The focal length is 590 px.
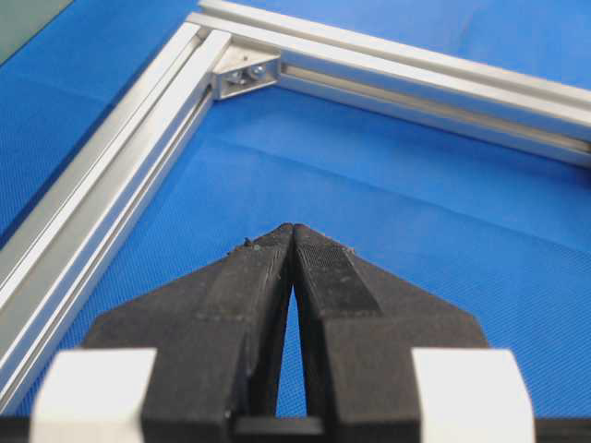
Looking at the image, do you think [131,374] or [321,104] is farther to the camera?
[321,104]

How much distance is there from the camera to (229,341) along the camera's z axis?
7.1 cm

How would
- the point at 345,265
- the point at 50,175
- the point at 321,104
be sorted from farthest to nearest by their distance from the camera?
1. the point at 321,104
2. the point at 50,175
3. the point at 345,265

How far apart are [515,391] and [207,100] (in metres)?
0.29

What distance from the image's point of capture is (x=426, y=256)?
272 mm

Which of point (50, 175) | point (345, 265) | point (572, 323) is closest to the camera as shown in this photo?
point (345, 265)

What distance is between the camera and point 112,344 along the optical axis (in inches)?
2.75

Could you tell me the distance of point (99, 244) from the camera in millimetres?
259

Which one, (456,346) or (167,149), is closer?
(456,346)

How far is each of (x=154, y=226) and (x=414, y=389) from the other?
227 mm

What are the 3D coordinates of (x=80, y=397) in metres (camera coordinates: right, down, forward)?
(-0.022, 0.019, 0.062)

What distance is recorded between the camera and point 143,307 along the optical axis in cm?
7.9

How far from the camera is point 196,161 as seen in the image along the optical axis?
30.5 centimetres

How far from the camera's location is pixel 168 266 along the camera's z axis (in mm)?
262

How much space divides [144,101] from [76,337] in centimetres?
13.1

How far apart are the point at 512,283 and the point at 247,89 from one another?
0.18 metres

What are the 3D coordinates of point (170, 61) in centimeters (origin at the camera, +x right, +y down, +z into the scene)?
(-6.5, -8.8, 33.2)

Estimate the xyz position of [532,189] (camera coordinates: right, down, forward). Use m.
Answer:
(0.128, -0.014, 0.303)

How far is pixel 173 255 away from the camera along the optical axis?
10.47 inches

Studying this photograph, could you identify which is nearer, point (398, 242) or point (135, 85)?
point (398, 242)

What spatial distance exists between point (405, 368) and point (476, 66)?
0.941 feet

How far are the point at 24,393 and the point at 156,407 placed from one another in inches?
7.49

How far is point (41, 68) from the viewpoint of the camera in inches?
13.76
